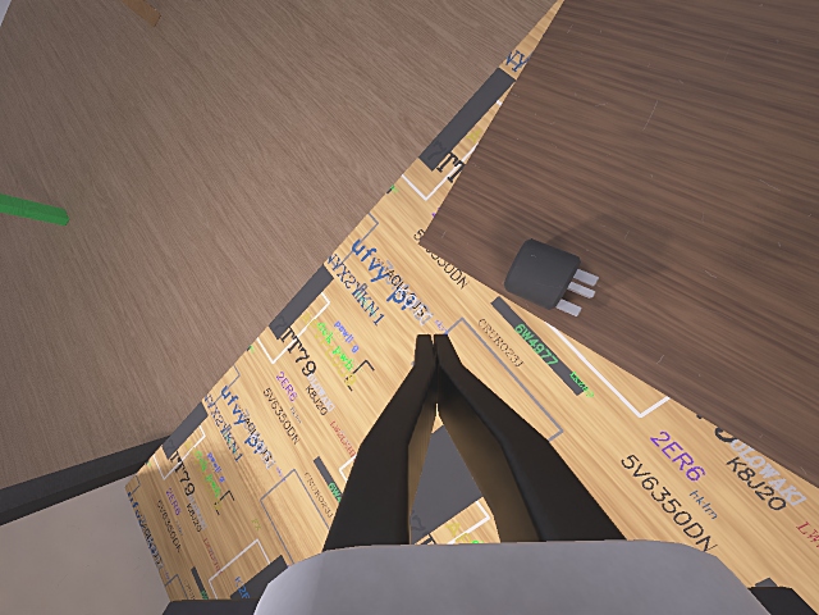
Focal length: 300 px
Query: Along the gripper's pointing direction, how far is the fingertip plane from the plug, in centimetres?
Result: 5.5 cm.
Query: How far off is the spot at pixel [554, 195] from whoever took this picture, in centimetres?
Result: 22.0 cm.
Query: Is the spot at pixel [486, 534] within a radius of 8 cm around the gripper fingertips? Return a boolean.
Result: False
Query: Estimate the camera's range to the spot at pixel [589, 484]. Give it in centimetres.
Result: 20.5 cm.
